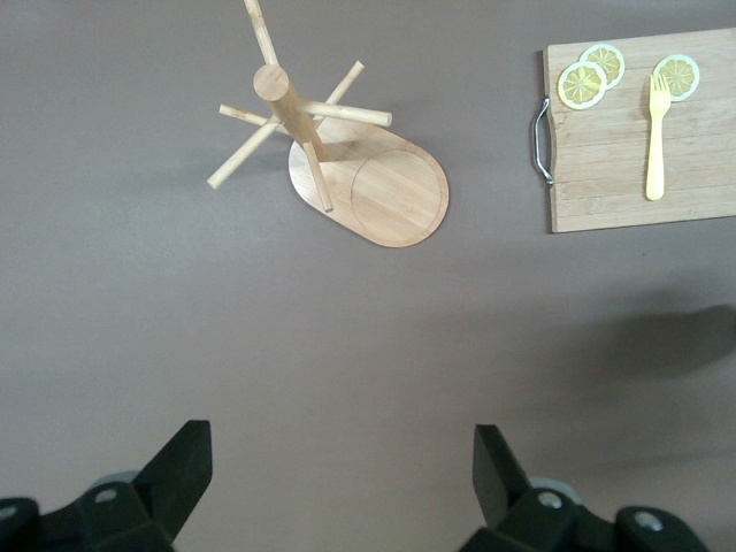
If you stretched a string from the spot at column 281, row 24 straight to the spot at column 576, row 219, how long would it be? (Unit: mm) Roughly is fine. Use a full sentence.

From the spot at column 281, row 24 to the spot at column 576, row 219 it is 462 mm.

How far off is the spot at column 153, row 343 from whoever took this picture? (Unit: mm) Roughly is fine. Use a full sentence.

From the viewpoint of this photo, the spot at column 153, row 343 is 614 mm away.

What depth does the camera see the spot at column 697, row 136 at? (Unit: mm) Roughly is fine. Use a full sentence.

The z-distance from the camera to the spot at column 697, row 136 is 578 mm.

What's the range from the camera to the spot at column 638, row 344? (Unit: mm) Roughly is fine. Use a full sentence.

From where the picture was taken, the spot at column 638, row 344 is about 626 mm away.

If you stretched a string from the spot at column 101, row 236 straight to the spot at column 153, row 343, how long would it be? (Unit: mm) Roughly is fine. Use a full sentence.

The distance separating the spot at column 101, row 236 and the spot at column 153, row 343 is roughly 160 mm.

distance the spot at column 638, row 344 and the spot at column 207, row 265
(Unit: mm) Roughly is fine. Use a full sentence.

Measured in 3D, the distance from the spot at column 638, row 344 to the spot at column 207, row 265 is 611 mm.

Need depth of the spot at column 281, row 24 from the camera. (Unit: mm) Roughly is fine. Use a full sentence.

Looking through the camera, the spot at column 281, row 24 is about 572 mm away.

